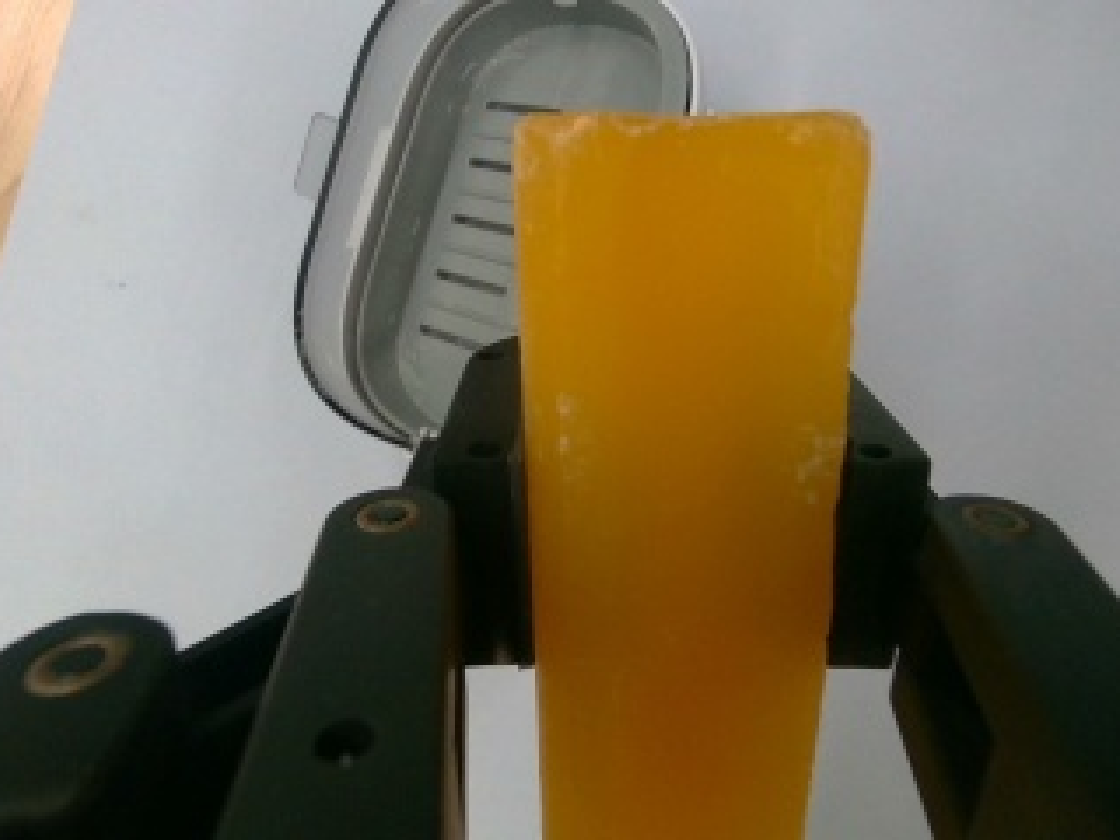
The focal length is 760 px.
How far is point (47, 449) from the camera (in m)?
0.277
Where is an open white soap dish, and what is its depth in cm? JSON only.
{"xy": [460, 225], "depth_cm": 21.6}
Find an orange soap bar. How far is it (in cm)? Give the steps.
Location: (680, 474)
Edge pixels: (530, 476), (841, 476)
Size in the image = 841 - 530 = 311 px
Actual size ≈ 3.3 cm
Distance = focal length × actual size / size in the image = 760 × 3.3 / 311 = 8.1 cm
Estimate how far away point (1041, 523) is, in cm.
7.7
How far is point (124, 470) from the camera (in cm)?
27.0
